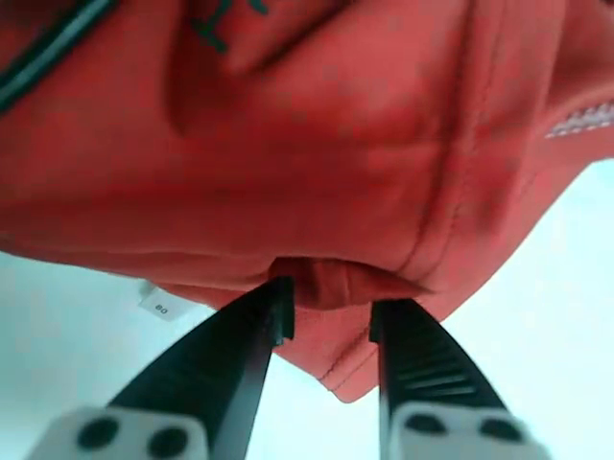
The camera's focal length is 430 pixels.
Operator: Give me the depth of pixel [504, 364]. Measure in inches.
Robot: Close to 6.7 inches.
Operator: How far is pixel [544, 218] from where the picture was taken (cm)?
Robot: That's 15.6 centimetres.
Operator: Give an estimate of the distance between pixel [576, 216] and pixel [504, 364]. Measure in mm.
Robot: ~62 millimetres
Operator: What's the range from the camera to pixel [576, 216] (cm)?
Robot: I'd estimate 15.6 centimetres.
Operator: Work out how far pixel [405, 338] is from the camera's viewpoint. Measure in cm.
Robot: Maybe 10.4 centimetres.
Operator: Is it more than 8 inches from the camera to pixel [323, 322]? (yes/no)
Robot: no
